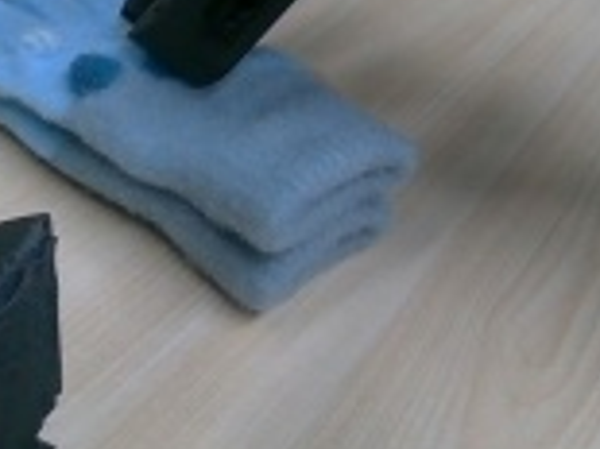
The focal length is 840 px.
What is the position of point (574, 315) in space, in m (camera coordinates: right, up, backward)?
(0.075, -0.025, -0.233)

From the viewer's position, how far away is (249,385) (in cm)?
18.3

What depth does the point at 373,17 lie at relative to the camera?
321 millimetres

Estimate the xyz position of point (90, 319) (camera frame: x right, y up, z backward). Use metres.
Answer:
(-0.046, -0.021, -0.182)

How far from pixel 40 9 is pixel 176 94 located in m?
0.054

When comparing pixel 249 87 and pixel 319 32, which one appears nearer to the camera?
pixel 249 87

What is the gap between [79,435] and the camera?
0.162 metres

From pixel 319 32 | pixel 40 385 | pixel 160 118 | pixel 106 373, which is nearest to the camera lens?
pixel 40 385

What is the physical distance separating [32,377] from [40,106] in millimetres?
126

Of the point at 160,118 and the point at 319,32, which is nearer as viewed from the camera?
the point at 160,118

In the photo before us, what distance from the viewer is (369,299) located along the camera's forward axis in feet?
0.699

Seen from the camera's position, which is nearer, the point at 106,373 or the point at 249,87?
the point at 106,373

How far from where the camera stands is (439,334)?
0.695 ft

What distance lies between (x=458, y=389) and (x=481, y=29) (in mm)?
187

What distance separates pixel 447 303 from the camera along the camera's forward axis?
0.221 metres

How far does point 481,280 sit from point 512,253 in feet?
0.061

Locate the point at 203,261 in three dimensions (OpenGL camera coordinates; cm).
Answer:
(-2.2, -0.8, -19.2)

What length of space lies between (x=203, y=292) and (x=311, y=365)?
3.1cm

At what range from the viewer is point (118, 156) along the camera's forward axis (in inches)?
7.64

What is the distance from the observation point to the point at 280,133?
20.0cm

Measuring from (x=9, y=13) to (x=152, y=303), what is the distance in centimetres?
9.4

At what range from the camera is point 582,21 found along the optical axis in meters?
0.379

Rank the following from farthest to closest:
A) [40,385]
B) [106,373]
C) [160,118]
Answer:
[160,118], [106,373], [40,385]
